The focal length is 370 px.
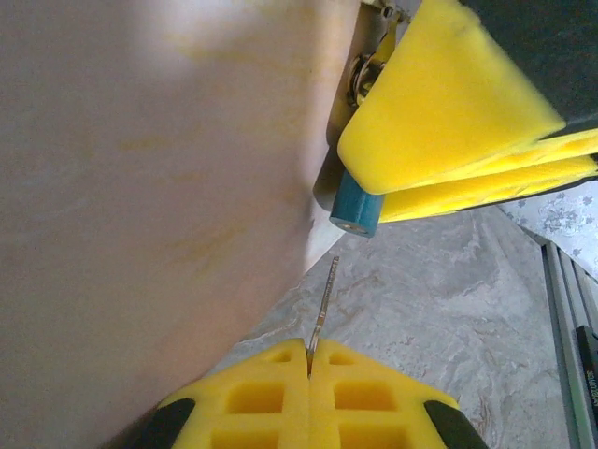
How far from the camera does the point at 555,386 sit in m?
0.311

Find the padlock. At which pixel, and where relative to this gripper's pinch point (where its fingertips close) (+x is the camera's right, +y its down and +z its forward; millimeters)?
(356, 211), offset (11, -38, -8)

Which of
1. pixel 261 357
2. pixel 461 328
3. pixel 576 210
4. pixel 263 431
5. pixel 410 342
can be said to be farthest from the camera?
pixel 576 210

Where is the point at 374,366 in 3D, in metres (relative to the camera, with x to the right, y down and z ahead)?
(0.015, 0.029, 0.076)

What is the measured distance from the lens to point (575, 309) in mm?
455

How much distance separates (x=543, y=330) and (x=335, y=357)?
0.381 meters

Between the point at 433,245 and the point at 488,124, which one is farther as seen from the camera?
the point at 433,245

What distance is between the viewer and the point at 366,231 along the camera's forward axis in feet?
0.297

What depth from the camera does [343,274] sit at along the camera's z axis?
0.839 feet

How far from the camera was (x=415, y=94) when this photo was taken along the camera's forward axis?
0.069 metres

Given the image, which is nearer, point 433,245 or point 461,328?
point 461,328

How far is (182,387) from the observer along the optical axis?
0.243 ft

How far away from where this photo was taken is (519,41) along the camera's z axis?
2.41 inches

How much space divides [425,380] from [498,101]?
21.2cm

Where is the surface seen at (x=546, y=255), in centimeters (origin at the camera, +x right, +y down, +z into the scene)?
(36.4, 4.6, 54.5)

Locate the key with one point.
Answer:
(323,304)

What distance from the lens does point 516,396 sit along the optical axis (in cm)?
27.3

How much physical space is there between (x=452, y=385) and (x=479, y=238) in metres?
0.241

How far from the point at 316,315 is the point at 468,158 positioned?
165 millimetres
